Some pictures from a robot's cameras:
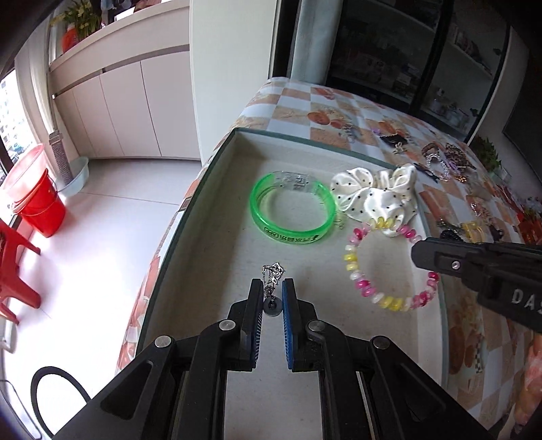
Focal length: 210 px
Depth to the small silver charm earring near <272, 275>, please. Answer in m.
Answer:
I'd estimate 0.133 meters.
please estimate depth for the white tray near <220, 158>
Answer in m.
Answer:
Approximately 0.179 meters.
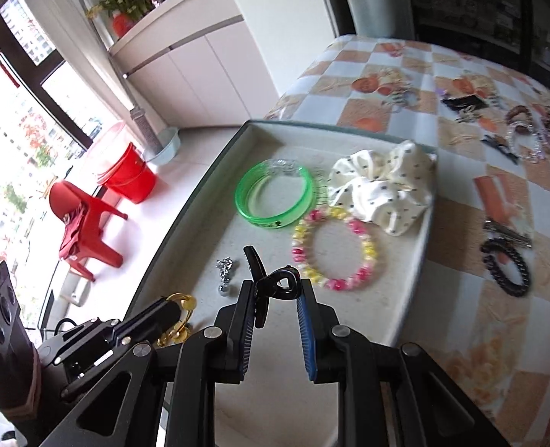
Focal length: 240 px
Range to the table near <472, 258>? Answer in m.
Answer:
Somewhere near 0.143 meters.
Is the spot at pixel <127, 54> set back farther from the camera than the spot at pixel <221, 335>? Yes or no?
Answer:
Yes.
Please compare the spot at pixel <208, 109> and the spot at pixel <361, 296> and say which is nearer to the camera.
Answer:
The spot at pixel <361, 296>.
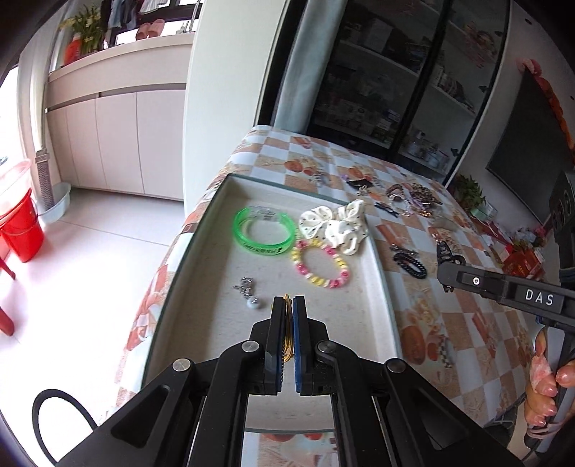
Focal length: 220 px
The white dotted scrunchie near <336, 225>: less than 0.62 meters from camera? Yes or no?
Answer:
Yes.
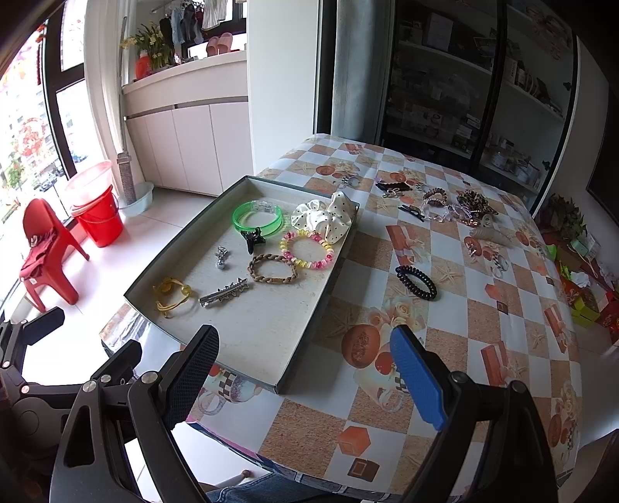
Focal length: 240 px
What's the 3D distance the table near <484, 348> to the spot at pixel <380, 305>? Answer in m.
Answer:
Around 0.159 meters, point to point.
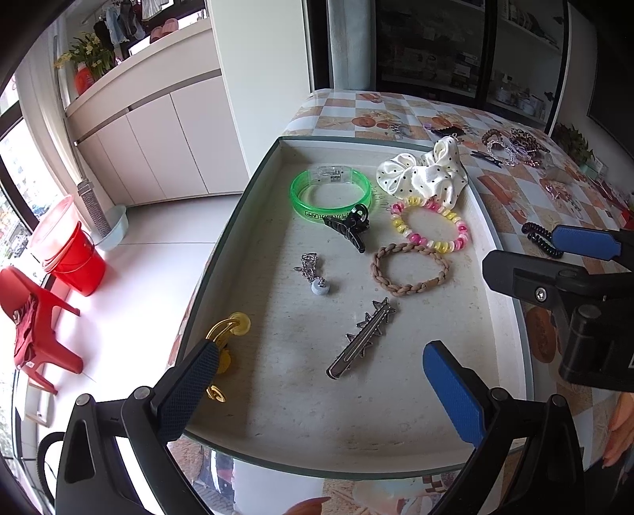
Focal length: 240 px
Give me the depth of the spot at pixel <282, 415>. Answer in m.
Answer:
Maybe 0.126 meters.
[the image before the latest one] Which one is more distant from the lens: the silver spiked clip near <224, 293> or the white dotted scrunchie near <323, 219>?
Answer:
It would be the white dotted scrunchie.
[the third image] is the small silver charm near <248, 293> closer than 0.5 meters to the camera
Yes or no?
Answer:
Yes.
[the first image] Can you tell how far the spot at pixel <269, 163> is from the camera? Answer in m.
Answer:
Close to 0.225 meters.
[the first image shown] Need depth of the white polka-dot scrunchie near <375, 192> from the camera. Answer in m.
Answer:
I'd estimate 0.177 meters.
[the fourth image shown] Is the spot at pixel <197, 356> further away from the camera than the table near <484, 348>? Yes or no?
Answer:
No.
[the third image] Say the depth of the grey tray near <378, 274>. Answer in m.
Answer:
Looks like 0.244 meters.
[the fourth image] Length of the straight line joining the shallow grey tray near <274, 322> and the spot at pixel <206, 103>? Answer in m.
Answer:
Close to 1.122 meters.
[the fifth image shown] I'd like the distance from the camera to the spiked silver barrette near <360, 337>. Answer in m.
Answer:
It's 0.144 meters away.
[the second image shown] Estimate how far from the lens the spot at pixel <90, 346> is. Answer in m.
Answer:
Roughly 0.112 meters from the viewpoint.
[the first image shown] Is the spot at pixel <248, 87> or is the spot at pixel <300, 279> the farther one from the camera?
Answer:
the spot at pixel <248, 87>
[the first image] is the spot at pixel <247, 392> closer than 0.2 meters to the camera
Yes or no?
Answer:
Yes.
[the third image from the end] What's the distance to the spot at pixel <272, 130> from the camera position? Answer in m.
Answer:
I'd estimate 0.606 meters.
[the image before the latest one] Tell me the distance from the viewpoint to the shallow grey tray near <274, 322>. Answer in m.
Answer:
0.253 meters from the camera.
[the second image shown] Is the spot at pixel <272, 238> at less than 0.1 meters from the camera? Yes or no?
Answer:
No.
